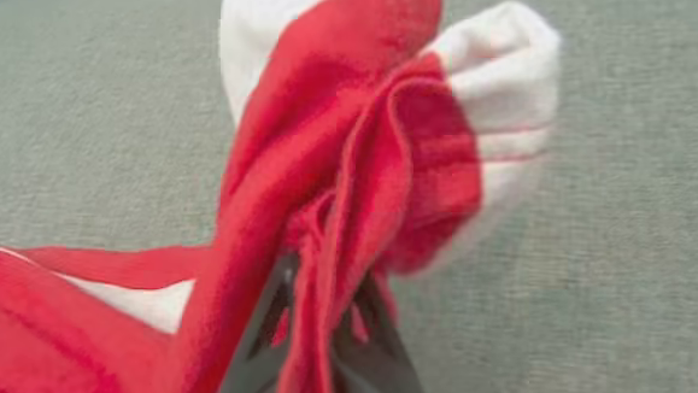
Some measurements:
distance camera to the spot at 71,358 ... 18.7 centimeters
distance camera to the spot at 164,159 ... 25.5 centimeters
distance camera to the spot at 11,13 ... 36.6 centimeters
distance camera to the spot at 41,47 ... 33.4 centimeters
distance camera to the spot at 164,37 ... 30.3 centimeters
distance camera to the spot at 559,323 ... 18.2 centimeters
